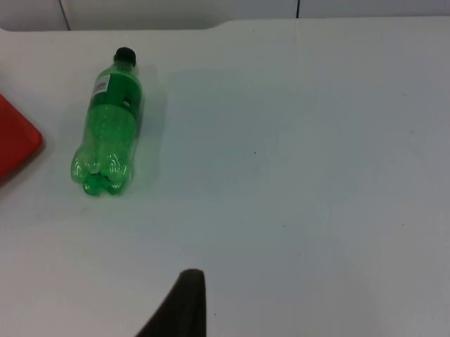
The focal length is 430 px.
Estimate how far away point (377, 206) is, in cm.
47.1
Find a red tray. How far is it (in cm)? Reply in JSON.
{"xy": [21, 140], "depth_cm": 54.9}
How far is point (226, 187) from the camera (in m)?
0.495
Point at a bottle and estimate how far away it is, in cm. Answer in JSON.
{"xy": [102, 168], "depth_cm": 46.4}
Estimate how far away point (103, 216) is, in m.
0.475
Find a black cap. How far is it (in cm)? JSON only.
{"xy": [124, 54], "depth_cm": 59.8}
